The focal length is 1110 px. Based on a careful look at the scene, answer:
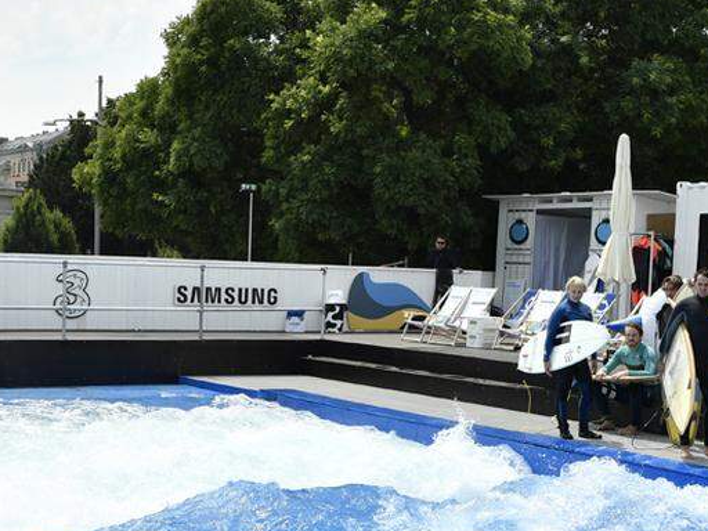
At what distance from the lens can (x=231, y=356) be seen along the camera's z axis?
672 inches

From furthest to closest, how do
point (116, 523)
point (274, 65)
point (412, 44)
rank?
point (274, 65), point (412, 44), point (116, 523)

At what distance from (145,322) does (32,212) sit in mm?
35762

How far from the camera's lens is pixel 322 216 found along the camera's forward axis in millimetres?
25742

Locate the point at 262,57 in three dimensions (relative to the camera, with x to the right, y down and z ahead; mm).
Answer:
(-2361, -5318, 28964)

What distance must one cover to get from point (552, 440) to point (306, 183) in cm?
1564

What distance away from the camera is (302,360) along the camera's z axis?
1774cm

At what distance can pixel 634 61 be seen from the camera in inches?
1062

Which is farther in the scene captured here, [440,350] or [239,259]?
[239,259]

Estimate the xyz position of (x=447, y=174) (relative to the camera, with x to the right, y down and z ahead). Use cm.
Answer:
(210, -202, 2514)

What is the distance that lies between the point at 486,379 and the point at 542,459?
3.79m

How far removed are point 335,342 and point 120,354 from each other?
11.3 feet

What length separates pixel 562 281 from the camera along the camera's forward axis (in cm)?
2425

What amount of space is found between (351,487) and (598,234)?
45.0ft

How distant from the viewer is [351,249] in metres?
26.5

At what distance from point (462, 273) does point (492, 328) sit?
21.8ft

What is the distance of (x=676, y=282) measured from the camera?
12.0 metres

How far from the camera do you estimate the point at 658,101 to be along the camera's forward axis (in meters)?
26.7

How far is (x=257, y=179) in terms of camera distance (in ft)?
98.8

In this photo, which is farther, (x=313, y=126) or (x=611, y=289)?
(x=313, y=126)

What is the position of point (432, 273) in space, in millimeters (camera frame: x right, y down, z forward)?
(1464, 154, 20796)

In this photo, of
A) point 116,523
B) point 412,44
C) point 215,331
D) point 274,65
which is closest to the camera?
point 116,523

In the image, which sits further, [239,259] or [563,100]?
[239,259]
